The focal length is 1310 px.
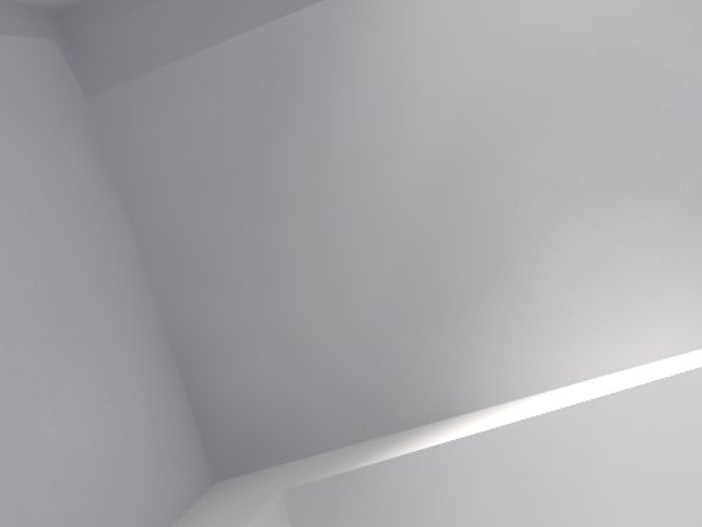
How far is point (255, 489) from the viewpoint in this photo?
2.74 meters

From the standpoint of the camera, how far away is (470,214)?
110 inches

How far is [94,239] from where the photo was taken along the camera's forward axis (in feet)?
8.91

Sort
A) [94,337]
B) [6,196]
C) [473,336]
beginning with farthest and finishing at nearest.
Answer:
[473,336]
[94,337]
[6,196]

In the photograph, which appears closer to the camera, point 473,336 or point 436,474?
point 436,474

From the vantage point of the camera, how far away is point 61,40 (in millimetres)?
2875

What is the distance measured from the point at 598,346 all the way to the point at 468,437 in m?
0.38

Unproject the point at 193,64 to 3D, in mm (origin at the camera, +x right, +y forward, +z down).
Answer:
(-339, 2867, -427)

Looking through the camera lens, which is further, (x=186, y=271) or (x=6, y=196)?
(x=186, y=271)

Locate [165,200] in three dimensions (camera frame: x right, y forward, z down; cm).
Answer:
(-41, 291, -14)

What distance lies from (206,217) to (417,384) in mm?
592

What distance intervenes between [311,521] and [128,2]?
1.18m

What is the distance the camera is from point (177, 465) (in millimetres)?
2762

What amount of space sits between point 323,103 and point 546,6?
1.66 ft

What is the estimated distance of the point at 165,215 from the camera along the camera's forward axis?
2912 mm

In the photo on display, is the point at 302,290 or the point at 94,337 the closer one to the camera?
the point at 94,337

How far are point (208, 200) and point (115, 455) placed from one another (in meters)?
0.66

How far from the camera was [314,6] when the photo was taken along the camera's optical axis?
2.81 meters

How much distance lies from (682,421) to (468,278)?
1.79ft

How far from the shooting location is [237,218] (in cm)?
288

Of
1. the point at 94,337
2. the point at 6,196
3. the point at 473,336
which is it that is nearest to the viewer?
the point at 6,196

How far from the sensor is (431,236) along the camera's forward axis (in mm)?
2812

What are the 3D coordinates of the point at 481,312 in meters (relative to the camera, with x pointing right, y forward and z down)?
(0.28, 2.81, 0.11)
